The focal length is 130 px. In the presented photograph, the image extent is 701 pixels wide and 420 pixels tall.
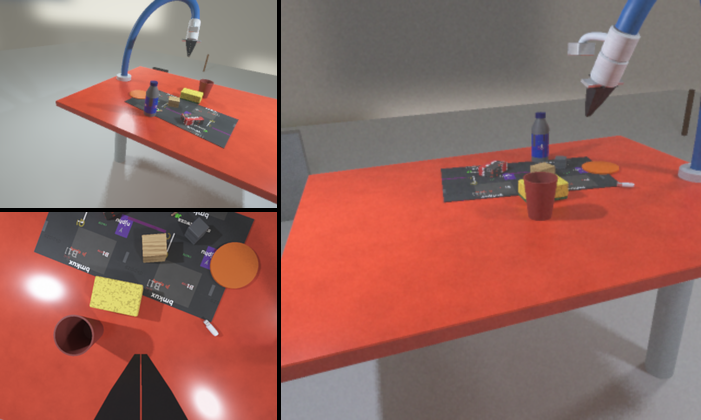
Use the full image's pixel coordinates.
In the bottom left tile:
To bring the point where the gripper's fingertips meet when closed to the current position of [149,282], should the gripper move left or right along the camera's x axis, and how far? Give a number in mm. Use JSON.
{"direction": "right", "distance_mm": 22}

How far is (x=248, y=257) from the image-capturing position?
0.29 m

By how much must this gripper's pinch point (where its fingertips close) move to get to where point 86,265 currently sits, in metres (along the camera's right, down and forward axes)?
(-0.121, -0.150, 0.197)

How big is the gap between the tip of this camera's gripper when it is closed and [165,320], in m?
0.20

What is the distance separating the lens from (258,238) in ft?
0.96

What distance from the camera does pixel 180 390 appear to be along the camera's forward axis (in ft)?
1.00

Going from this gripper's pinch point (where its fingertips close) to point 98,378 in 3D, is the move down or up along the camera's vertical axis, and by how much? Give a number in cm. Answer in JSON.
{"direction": "down", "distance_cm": 11.3}

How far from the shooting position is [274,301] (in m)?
0.29

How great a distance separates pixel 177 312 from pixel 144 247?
0.15 m

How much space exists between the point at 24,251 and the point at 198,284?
0.41 meters

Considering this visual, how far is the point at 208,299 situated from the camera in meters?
0.30

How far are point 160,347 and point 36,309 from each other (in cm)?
30.7

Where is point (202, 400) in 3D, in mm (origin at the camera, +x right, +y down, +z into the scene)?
(145, 191, 302)

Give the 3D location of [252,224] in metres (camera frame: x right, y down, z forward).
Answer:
(0.247, -0.199, 0.291)

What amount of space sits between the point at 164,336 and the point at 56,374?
271mm

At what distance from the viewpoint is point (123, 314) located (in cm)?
30.9

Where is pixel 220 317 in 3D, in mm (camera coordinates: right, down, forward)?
(183, 4, 299)

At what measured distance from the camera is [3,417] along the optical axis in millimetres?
327

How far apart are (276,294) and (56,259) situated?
50.0cm

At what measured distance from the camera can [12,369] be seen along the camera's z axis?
32.4 cm

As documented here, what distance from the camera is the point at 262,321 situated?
29.4cm

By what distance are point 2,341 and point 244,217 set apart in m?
0.63
